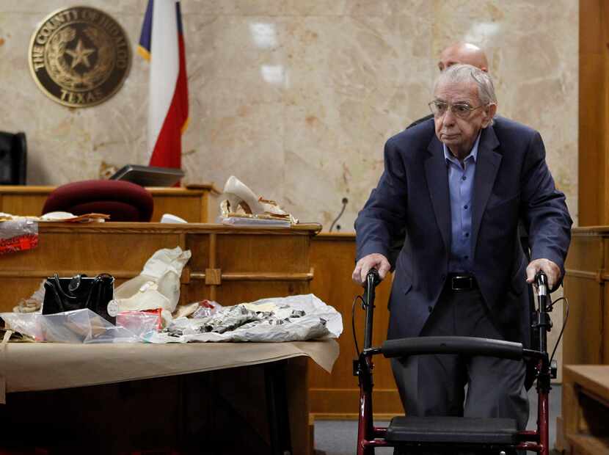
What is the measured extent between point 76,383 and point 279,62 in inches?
173

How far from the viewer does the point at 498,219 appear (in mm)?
2354

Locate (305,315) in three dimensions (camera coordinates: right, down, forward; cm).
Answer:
(0, 29, 284)

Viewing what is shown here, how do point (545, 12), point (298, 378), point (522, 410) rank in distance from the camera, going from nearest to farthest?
point (522, 410), point (298, 378), point (545, 12)

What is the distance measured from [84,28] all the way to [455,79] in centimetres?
490

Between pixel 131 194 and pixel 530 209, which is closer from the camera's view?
pixel 530 209

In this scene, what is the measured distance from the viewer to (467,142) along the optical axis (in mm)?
2357

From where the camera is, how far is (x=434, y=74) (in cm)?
646

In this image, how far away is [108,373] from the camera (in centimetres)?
255

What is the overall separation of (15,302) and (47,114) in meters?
3.55

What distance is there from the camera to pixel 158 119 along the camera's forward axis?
6.14 m

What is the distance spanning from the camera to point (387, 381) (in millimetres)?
4527

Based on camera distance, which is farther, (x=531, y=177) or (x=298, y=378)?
(x=298, y=378)

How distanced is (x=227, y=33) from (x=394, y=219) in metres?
4.41

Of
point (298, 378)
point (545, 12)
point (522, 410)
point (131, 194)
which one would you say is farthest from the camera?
point (545, 12)

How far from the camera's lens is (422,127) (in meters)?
2.50

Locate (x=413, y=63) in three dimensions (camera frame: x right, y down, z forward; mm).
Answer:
(808, -1215, 6469)

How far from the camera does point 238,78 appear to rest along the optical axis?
21.5ft

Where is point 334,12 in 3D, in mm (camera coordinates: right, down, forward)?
(222, -1603, 6520)

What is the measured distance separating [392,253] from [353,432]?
161 cm

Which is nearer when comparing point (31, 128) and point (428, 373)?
point (428, 373)

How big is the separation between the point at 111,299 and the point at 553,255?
54.1 inches

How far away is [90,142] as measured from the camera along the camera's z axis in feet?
21.6
